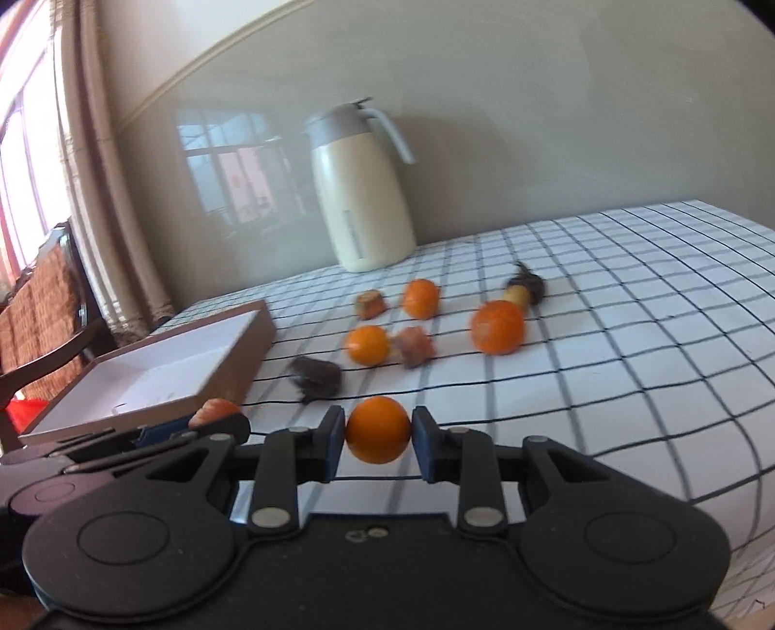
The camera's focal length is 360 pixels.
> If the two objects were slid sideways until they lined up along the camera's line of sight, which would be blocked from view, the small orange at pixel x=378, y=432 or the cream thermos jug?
the cream thermos jug
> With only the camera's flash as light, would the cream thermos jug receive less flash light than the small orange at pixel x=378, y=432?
yes
